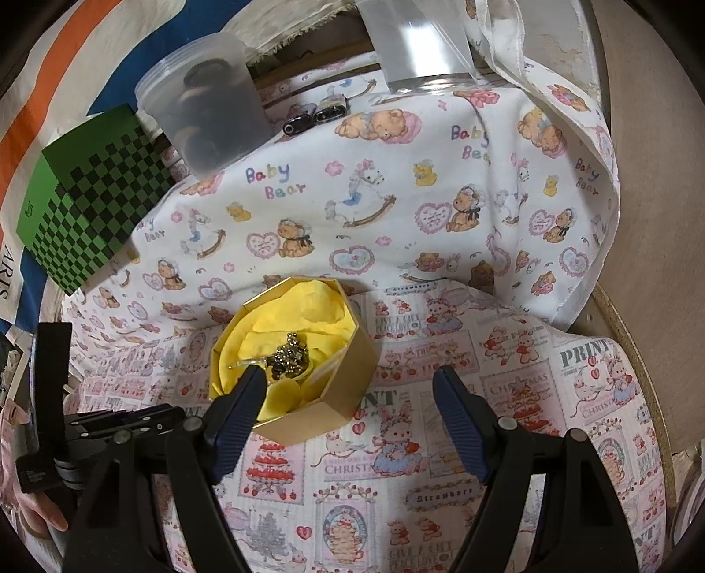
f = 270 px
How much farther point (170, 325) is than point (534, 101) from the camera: 18cm.
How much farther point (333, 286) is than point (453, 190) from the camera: 3cm.
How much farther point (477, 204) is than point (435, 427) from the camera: 3cm.
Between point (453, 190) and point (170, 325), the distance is 34cm.
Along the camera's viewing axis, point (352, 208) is 17cm out.
